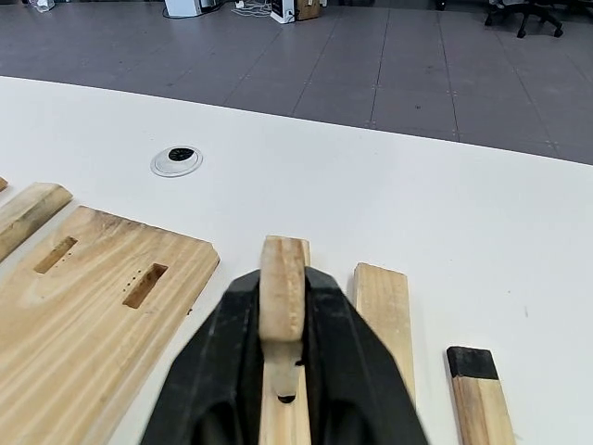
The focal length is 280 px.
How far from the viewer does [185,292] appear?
18.8 cm

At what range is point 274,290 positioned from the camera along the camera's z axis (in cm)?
7.9

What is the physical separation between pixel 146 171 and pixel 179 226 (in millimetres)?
92

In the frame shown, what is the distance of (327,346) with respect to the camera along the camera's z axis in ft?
0.203

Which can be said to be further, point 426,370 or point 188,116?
point 188,116

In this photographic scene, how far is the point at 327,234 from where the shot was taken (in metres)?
0.238

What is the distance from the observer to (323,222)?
245mm

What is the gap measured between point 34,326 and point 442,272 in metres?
0.273

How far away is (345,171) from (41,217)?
281 mm

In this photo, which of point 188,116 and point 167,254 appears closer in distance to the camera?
point 167,254

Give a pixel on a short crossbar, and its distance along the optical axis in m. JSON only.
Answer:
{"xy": [283, 279], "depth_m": 0.081}

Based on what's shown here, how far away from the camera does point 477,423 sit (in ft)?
0.482

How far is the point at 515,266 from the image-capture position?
21.2 centimetres

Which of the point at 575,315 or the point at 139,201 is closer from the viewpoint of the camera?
the point at 575,315

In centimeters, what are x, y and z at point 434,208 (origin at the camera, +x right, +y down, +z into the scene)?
(12.7, -3.5, 25.0)

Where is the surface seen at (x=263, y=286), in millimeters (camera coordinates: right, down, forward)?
(-8, 11, 80)

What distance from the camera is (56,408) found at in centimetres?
14.2

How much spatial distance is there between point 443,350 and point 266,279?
15.2 cm
